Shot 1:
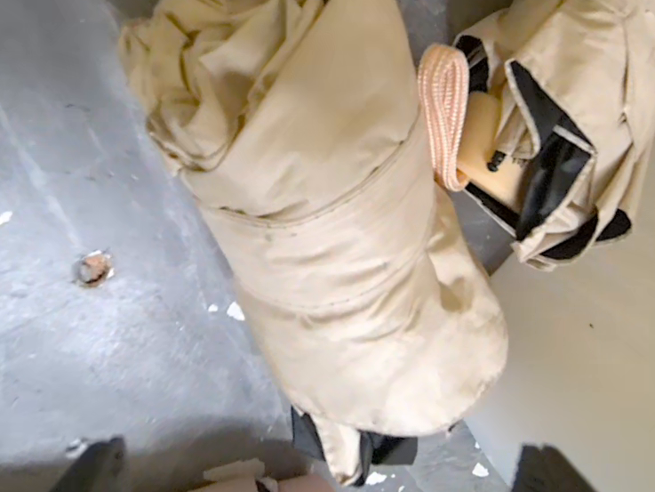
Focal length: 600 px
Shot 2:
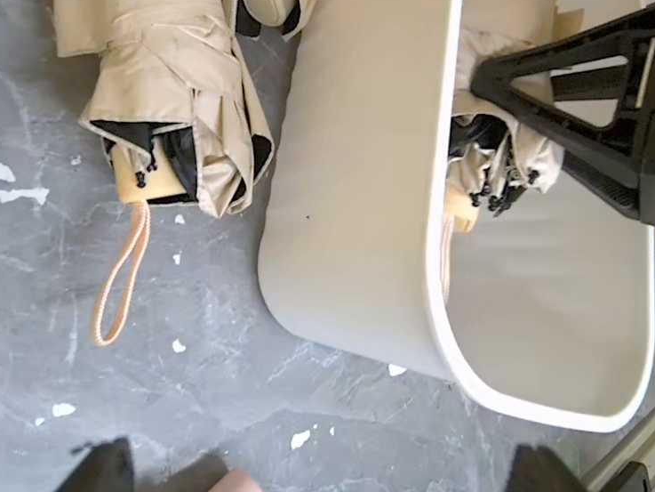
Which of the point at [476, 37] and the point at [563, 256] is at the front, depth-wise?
The point at [476, 37]

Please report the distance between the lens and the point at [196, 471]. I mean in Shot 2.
Roughly 0.29 m

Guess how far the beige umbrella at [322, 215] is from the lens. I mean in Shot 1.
Roughly 0.13 m

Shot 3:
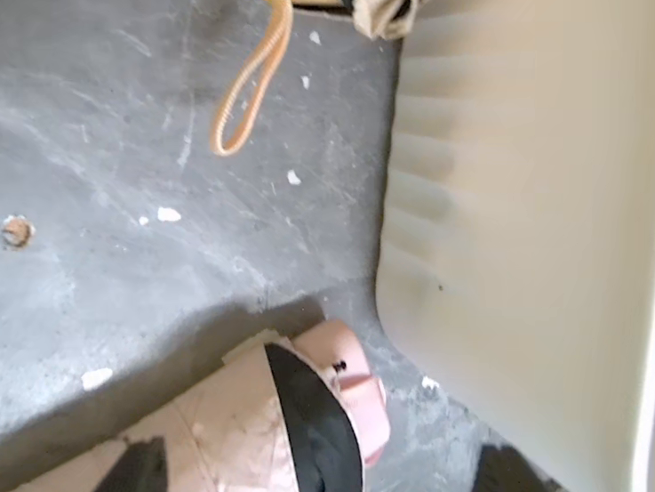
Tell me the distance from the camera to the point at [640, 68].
Roughly 0.16 m

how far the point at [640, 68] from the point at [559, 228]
Roughly 0.05 m

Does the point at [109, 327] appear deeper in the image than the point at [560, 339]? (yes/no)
Yes

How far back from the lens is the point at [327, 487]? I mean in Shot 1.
Roughly 0.25 m

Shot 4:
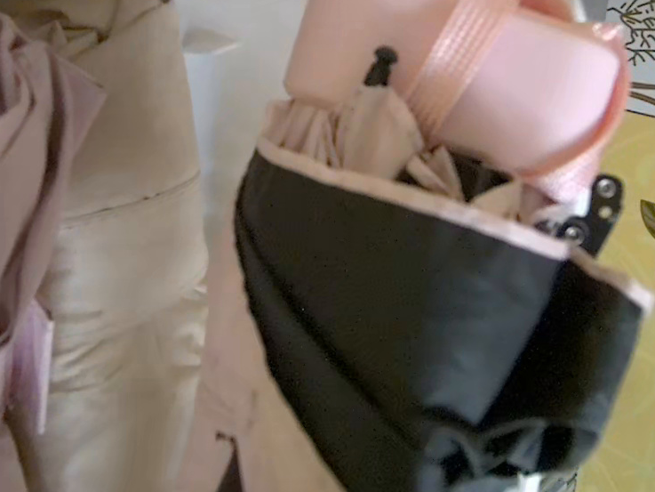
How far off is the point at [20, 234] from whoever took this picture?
Roughly 0.11 m

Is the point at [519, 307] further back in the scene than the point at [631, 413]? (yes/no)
No

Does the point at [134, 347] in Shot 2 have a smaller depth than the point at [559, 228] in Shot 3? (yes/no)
No

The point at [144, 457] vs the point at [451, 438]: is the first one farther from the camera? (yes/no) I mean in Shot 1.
No

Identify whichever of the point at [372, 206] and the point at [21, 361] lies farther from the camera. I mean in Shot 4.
The point at [21, 361]

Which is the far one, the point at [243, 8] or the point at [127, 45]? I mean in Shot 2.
The point at [243, 8]

